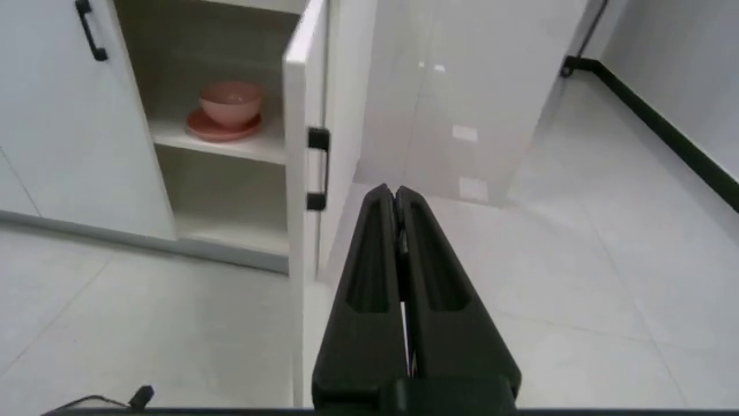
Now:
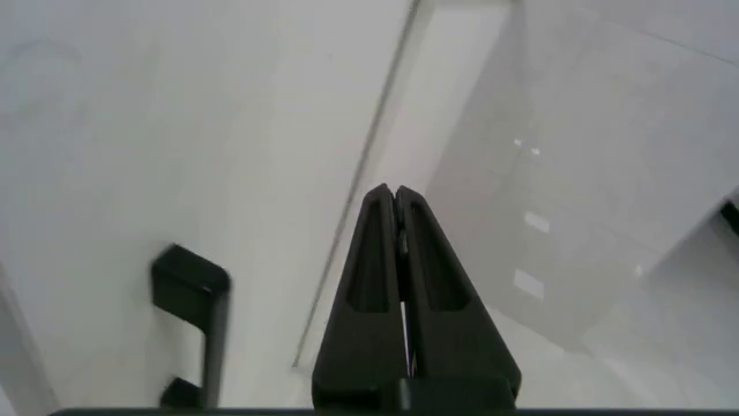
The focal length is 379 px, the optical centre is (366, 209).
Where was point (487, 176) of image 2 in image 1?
[407, 99]
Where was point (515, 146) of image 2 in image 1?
[420, 68]
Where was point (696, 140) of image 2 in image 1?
[539, 28]
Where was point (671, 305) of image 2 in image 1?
[569, 156]
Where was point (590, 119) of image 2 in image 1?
[466, 33]
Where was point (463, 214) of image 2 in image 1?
[399, 135]
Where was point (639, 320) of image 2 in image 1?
[548, 173]
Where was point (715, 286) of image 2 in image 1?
[597, 132]
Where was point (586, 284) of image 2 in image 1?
[501, 157]
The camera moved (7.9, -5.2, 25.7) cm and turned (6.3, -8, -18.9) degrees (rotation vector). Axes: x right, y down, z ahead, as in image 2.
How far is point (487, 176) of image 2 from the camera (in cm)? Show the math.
In image 1: (407, 99)
Lens distortion: small
Corrected for the turn = (407, 99) rotated by (-6.3, 8, 18.9) degrees = (487, 167)
Parallax in y = 167 - 176 = -9 px, too small to triangulate
Depth by eye: about 101.4 cm
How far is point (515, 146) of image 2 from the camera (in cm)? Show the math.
In image 1: (420, 68)
Lens distortion: small
Corrected for the turn = (420, 68) rotated by (-6.3, 8, 18.9) degrees = (509, 142)
Parallax in x = 509 - 515 = -6 px, too small to triangulate
Depth by eye: about 94.6 cm
